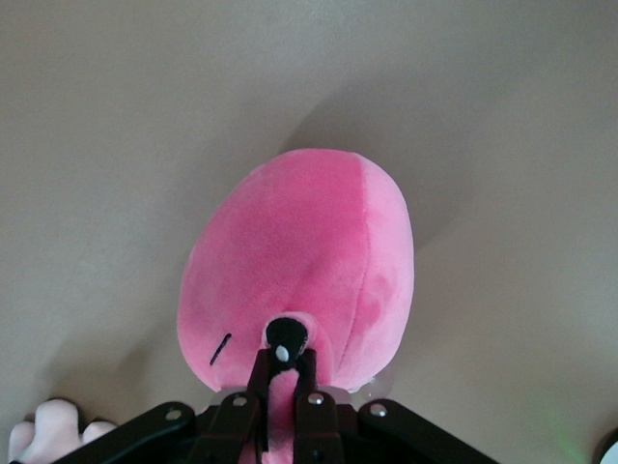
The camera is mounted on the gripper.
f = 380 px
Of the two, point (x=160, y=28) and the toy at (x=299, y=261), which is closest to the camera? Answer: toy at (x=299, y=261)
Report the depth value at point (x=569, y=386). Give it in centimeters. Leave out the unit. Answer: 42.3
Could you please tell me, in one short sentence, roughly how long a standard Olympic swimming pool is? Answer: A standard Olympic swimming pool is 50 metres long.
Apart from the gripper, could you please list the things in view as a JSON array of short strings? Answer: ["pink plush toy", "pale soft object with rounded lobes, partly in view", "dark object with a pale centre, partly in view"]
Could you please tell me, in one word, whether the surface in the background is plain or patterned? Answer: Plain
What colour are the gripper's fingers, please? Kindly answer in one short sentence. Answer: The gripper's fingers are black.
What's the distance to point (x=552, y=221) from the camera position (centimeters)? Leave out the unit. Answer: 34.2
